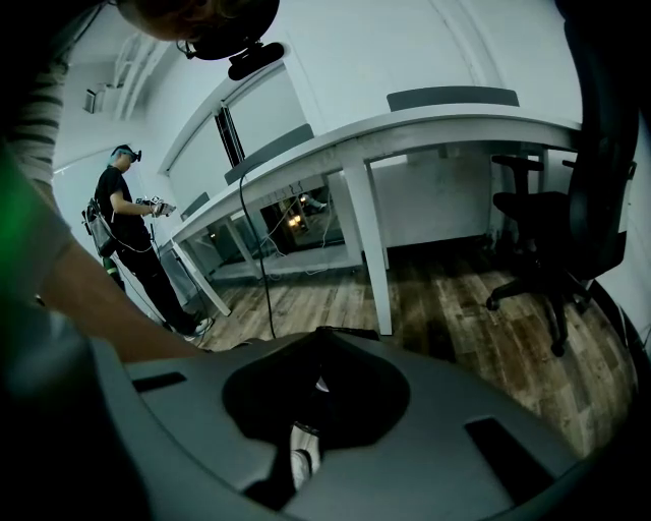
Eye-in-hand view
What distance is point column 436, row 178 from the camera at?
73.4 cm
what is distance of point column 345, row 319 to the camera
79.0 cm
For this image, determine the depth of point column 261, row 198.
87.1 cm
Looking at this photo, what's the depth of point column 322, row 251?
145.6 cm
Tell me how far it is between point column 428, row 143 and point column 345, row 319.
79.2 cm
Point column 243, row 145 is how far from the camera?
110.4 cm
Calculate the distance from point column 205, row 152 to point column 243, row 145.
49.7 cm
